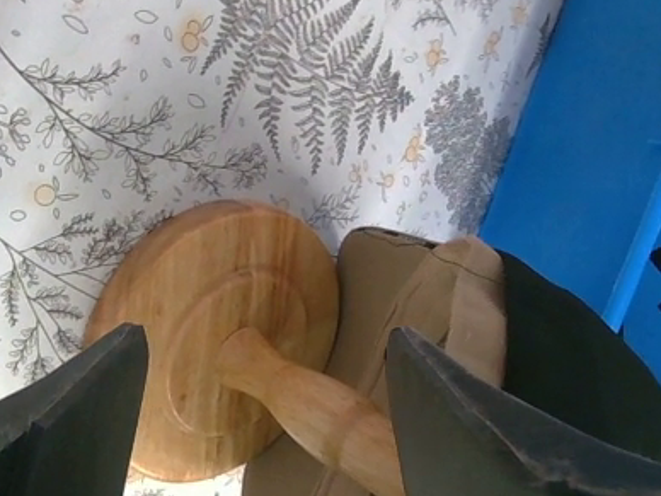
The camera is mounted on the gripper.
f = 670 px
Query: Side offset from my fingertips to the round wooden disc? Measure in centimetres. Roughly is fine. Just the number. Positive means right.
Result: -2
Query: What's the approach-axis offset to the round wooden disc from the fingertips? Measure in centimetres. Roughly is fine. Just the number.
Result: 12
